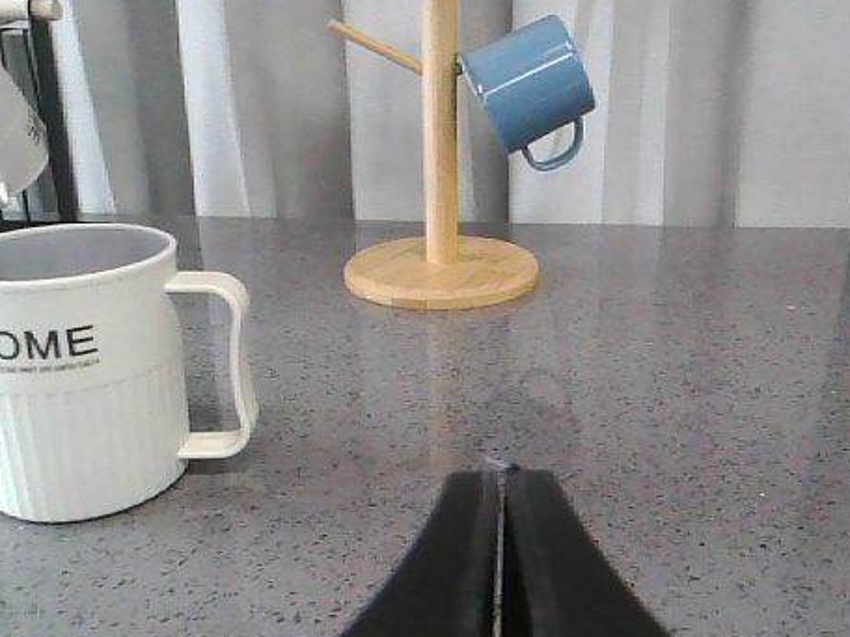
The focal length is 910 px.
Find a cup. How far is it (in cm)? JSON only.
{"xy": [62, 319], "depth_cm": 31.6}
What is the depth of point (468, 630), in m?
0.077
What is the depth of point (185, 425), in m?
0.375
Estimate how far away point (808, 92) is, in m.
0.709
